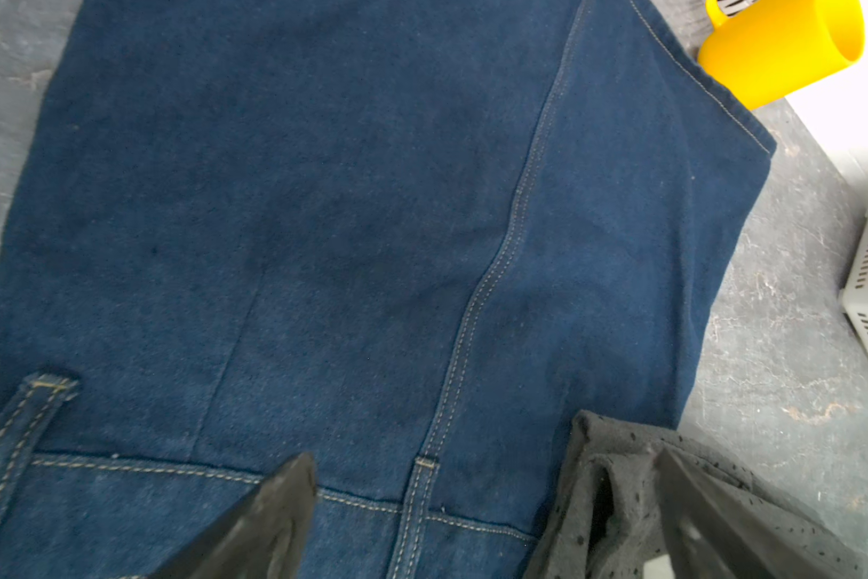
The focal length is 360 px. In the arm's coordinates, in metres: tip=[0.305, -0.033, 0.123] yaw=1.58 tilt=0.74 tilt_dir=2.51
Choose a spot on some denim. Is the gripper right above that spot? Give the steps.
Denim: pixel (391, 182)
Spot straight below the gripper: (388, 383)
Offset right in the picture ~ 0.000 m
Offset up in the picture ~ 0.100 m
Picture right, in the arm's axes = (cos(yaw), sin(yaw)) = (cos(1.58), sin(1.58)) = (-0.009, 1.000)
Picture up, in the arm's axes = (-sin(yaw), cos(yaw)) = (-1.000, -0.009)
Move = offset right * picture right + offset up * picture up = 0.000 * (-0.009, 1.000) + 0.100 * (-1.000, -0.009) = (-0.100, -0.001) m
Target = tip + move = (0.305, -0.033) + (-0.100, -0.001) = (0.205, -0.034) m
Length of the move = sqrt((-0.100)**2 + (-0.001)**2) = 0.100 m
Lined up (within 0.02 m)? 0.100 >= 0.02, so no
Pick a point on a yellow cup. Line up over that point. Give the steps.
Yellow cup: pixel (796, 37)
Spot straight below the gripper: (388, 383)
Offset right in the picture ~ 0.289 m
Offset up in the picture ~ 0.227 m
Picture right, in the arm's axes = (cos(yaw), sin(yaw)) = (cos(1.58), sin(1.58)) = (-0.009, 1.000)
Picture up, in the arm's axes = (-sin(yaw), cos(yaw)) = (-1.000, -0.009)
Move = offset right * picture right + offset up * picture up = 0.289 * (-0.009, 1.000) + 0.227 * (-1.000, -0.009) = (-0.230, 0.287) m
Target = tip + move = (0.305, -0.033) + (-0.230, 0.287) = (0.075, 0.254) m
Length of the move = sqrt((-0.230)**2 + 0.287**2) = 0.368 m
Lined up before the move (within 0.02 m)? 0.368 >= 0.02, so no
